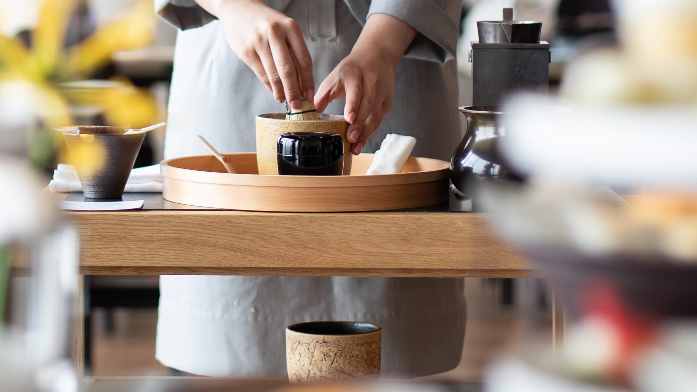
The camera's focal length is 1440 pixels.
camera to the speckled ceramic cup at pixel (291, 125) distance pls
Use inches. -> 74.9 in
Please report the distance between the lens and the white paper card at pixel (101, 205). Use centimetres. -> 180.3 cm
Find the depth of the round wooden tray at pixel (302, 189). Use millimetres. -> 1757 mm
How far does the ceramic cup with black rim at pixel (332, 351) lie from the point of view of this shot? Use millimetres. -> 1656 mm
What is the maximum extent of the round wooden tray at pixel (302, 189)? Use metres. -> 0.350 m
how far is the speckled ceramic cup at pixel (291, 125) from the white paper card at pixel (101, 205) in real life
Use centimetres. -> 27.6 cm
